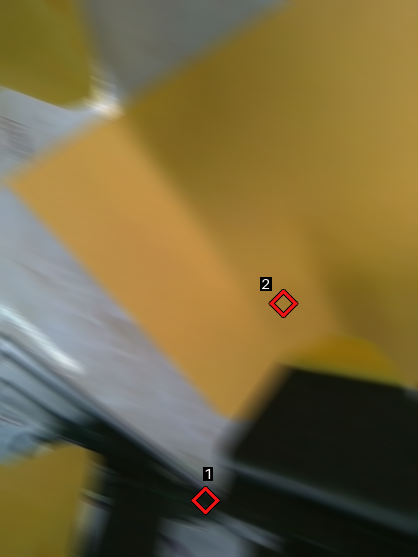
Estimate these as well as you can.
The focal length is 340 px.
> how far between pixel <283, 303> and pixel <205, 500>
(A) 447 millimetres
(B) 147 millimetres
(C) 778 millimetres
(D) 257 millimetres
D
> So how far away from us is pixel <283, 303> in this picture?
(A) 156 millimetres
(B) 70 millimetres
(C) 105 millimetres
A
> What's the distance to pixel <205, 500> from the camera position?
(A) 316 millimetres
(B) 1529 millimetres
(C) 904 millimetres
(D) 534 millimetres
A
